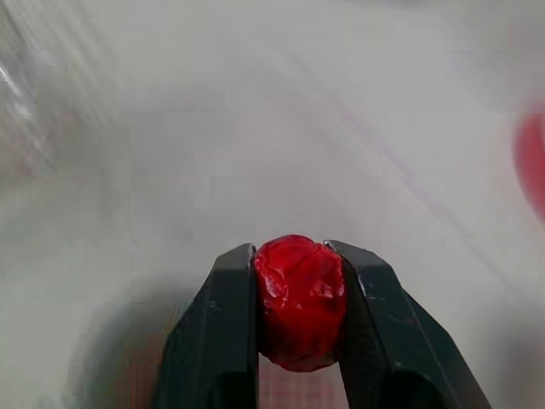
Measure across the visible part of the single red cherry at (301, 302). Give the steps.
Actual size: about 2.7 cm
Edges: (295, 235), (308, 370)
Size in the image = sqrt((308 - 295)^2 + (370 - 235)^2) = 136 px
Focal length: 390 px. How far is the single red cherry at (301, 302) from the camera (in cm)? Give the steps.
Depth = focal length * actual size / size in the image = 390 * 2.7 / 136 = 7.7 cm
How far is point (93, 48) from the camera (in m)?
0.29
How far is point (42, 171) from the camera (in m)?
0.25
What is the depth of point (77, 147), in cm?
25.7
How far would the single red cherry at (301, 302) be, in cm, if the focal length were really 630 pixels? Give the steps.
Depth = focal length * actual size / size in the image = 630 * 2.7 / 136 = 12.5 cm
